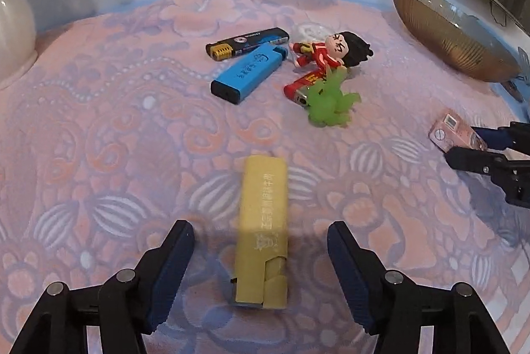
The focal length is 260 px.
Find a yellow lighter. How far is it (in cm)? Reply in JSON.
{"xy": [263, 235], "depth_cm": 11.3}
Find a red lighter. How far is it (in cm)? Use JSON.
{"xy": [299, 86], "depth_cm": 18.4}
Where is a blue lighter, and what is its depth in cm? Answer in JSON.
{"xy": [249, 73], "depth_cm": 18.3}
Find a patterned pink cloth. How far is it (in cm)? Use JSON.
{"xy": [72, 151], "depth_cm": 13.6}
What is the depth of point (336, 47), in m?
0.188
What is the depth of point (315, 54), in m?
0.197
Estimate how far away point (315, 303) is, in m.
0.105
